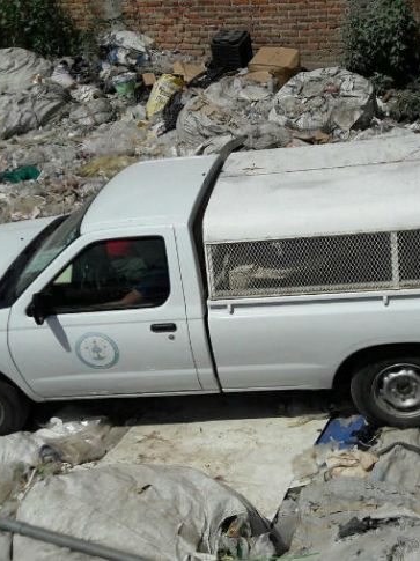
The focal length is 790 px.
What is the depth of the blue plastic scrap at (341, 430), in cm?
597.3
